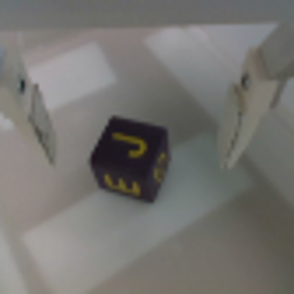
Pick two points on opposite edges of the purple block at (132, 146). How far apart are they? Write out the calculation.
Real span ≈ 4.2 cm
Endpoints: (120, 190), (140, 123)
Span in pixels = √((140 - 120)² + (190 - 123)²) = 70 px
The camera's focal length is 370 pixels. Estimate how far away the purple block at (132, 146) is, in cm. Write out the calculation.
Distance from the camera = focal length · real span / span in pixels = 370 · 4.2 / 70 = 22.2 cm
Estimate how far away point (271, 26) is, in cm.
31.8
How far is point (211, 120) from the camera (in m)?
0.267
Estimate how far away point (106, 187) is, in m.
0.231
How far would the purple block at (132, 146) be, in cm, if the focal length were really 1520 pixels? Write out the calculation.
Distance from the camera = focal length · real span / span in pixels = 1520 · 4.2 / 70 = 91.2 cm
